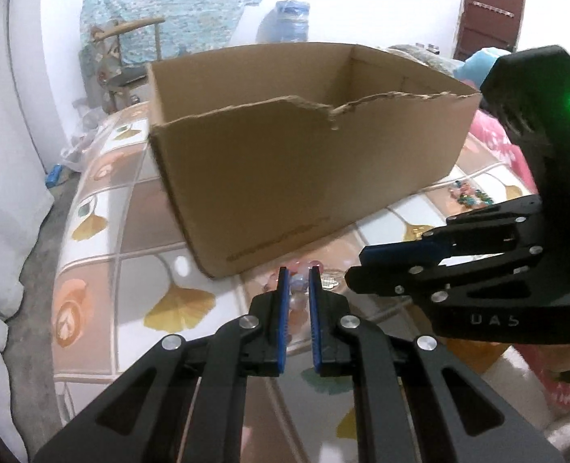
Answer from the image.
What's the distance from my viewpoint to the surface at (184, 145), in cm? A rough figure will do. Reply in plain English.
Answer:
It's roughly 9 cm from the lens.
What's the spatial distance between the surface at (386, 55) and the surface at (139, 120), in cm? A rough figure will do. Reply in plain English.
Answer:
I'd say 40 cm.
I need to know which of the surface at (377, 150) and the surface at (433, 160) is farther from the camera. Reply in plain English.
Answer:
I think the surface at (433, 160).
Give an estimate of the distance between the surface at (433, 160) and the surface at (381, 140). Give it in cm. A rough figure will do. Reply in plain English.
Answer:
Somewhere around 10 cm.
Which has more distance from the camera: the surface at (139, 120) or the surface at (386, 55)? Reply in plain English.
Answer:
The surface at (139, 120), I'd say.
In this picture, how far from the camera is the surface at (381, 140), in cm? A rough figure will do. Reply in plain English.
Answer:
Its depth is about 14 cm.
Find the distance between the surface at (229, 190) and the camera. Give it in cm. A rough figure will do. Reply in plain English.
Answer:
I'd estimate 11 cm.
